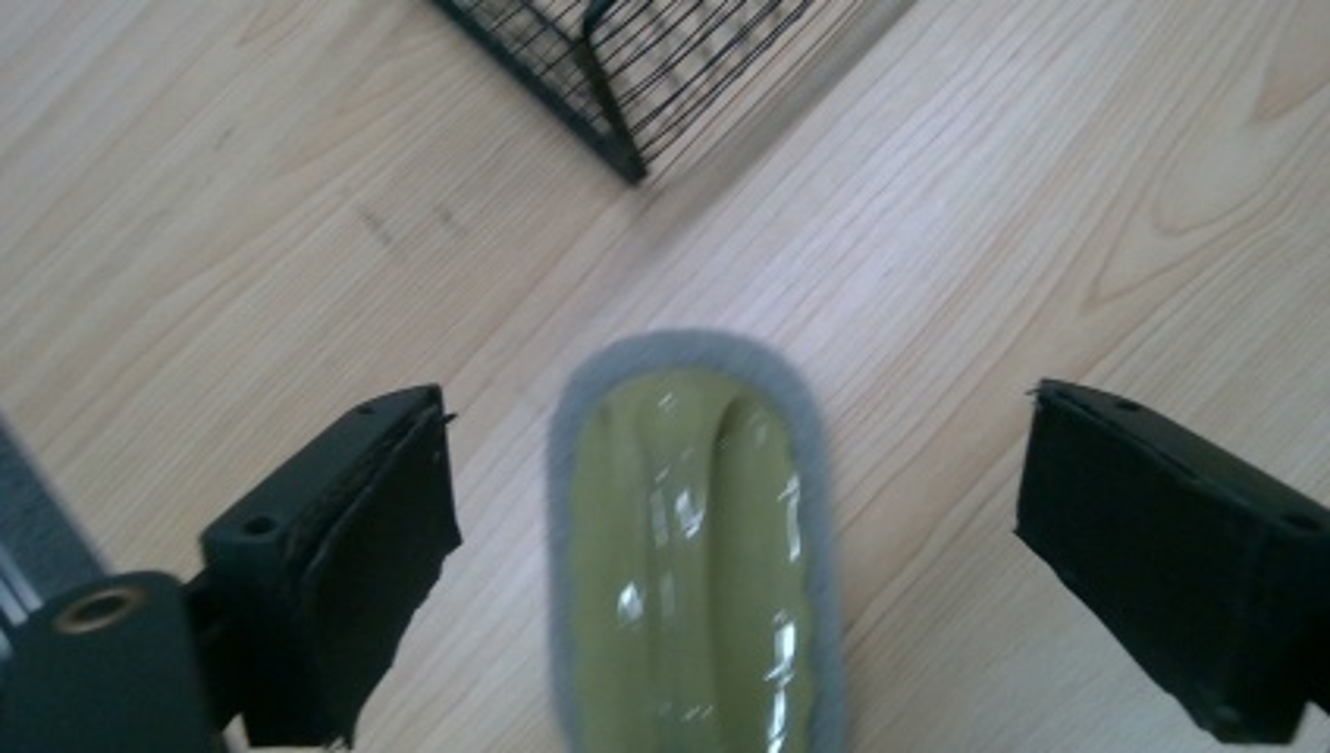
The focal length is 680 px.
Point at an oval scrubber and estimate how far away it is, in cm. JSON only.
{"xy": [694, 594], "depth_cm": 17.7}
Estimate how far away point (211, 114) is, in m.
0.26
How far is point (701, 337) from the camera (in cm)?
21.2
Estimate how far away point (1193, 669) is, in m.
0.07
